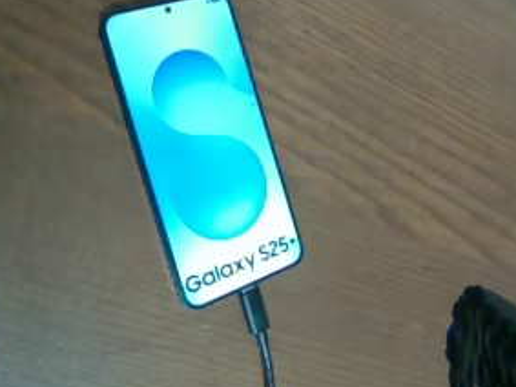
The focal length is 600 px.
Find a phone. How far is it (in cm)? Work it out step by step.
Location: (179, 64)
Edge pixels: (139, 163), (267, 124)
Size in the image = √((267 - 139)² + (163 - 124)²) = 134 px
True size ≈ 7.4 cm
Depth = focal length × true size / size in the image = 600 × 7.4 / 134 = 33.1 cm
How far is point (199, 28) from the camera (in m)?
0.32
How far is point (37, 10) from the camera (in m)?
0.29
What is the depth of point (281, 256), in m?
0.32
